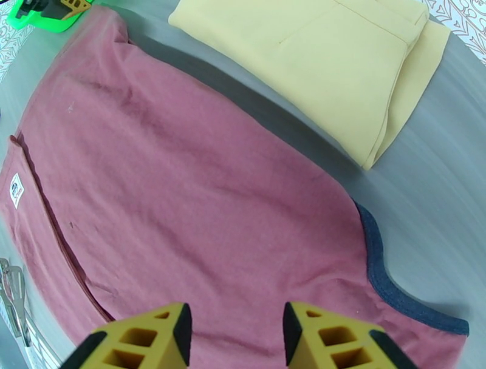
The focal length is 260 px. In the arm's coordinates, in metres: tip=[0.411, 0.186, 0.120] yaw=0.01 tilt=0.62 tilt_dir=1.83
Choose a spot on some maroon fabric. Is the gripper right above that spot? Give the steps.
Maroon fabric: at (183, 201)
Going straight down, the gripper lands at: (269, 265)
Gap right in the image ~ -0.071 m
Gap up in the image ~ 0.052 m
Image right, in the arm's axes = (cos(yaw), sin(yaw)) = (cos(0.01), sin(0.01)) = (1.000, 0.010)
Image up, in the arm's axes = (-sin(yaw), cos(yaw)) = (-0.010, 1.000)
Move = gap right * image right + gap up * image up = -0.071 * (1.000, 0.010) + 0.052 * (-0.010, 1.000) = (-0.072, 0.051) m
Target = tip + move = (0.411, 0.186) + (-0.072, 0.051) = (0.339, 0.237) m
Length of the move = sqrt((-0.072)**2 + 0.051**2) = 0.088 m
Lined up (within 0.02 m)? 0.088 >= 0.02, so no
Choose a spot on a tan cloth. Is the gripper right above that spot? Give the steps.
Tan cloth: at (328, 67)
Going straight down, the gripper lands at: (269, 265)
Gap right in the image ~ 0.053 m
Gap up in the image ~ 0.147 m
Image right, in the arm's axes = (cos(yaw), sin(yaw)) = (cos(0.01), sin(0.01)) = (1.000, 0.010)
Image up, in the arm's axes = (-sin(yaw), cos(yaw)) = (-0.010, 1.000)
Move = gap right * image right + gap up * image up = 0.053 * (1.000, 0.010) + 0.147 * (-0.010, 1.000) = (0.052, 0.148) m
Target = tip + move = (0.411, 0.186) + (0.052, 0.148) = (0.463, 0.334) m
Length of the move = sqrt(0.052**2 + 0.148**2) = 0.157 m
Lined up (within 0.02 m)? 0.157 >= 0.02, so no
